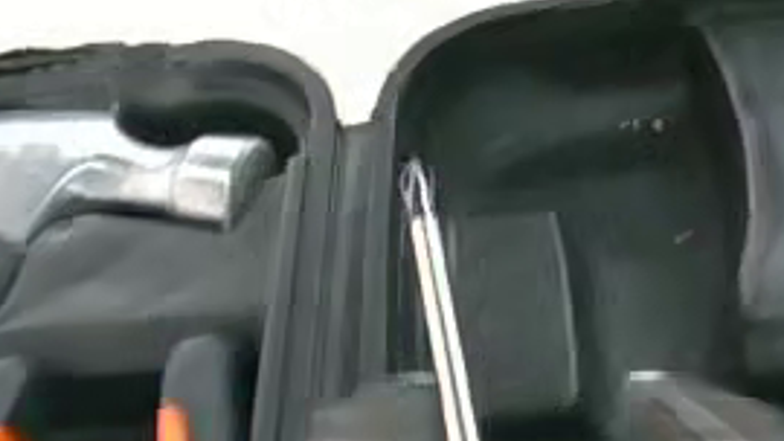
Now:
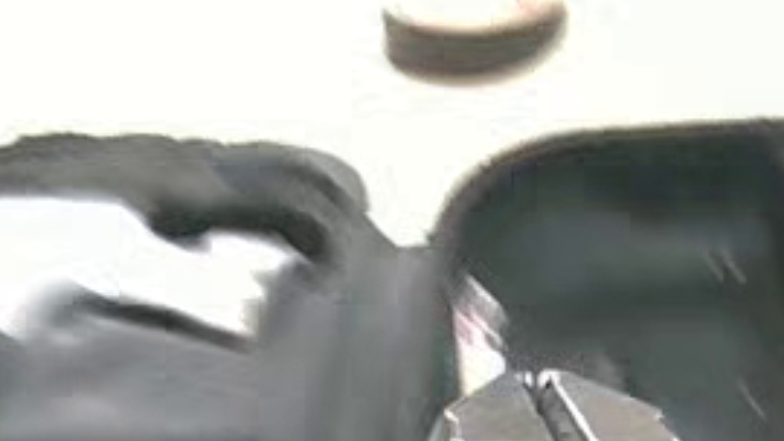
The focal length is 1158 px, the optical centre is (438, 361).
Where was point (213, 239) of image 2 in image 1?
[188, 141]
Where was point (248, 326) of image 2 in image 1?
[226, 211]
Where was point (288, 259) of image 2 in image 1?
[251, 147]
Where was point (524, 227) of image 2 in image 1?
[464, 102]
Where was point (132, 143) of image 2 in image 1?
[91, 53]
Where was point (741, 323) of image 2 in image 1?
[663, 171]
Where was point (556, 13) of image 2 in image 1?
out of view
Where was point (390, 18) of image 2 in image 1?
out of view
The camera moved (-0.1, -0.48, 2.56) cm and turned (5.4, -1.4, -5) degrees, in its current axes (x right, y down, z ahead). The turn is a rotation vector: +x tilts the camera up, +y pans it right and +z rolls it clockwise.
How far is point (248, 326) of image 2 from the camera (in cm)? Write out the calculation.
In image 1: (226, 211)
Lens distortion: small
Without the rotation = (226, 211) rotated by (-5.4, 1.4, 5) degrees = (266, 305)
Shift in y = 305 - 326 = -21 px
Pixels from centre = 305 - 361 = -56 px
Depth = (focal length · move down - pixels from centre · move ahead) / shift = (1158 · (-0.48) - (-56) · 2.56) / (-21) = (-555.84 - (-143.36)) / (-21) = -412.48 / (-21) = 19.6 cm
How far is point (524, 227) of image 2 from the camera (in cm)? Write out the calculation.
In image 1: (464, 102)
Lens distortion: small
Without the rotation = (464, 102) rotated by (-5.4, 1.4, 5) degrees = (509, 219)
Shift in x = 509 - 524 = -15 px
Pixels from centre = 509 - 438 = 71 px
Depth = (focal length · move right - pixels from centre · move ahead) / shift = (1158 · (-0.1) - 71 · 2.56) / (-15) = (-115.8 - 181.76) / (-15) = -297.56 / (-15) = 19.8 cm
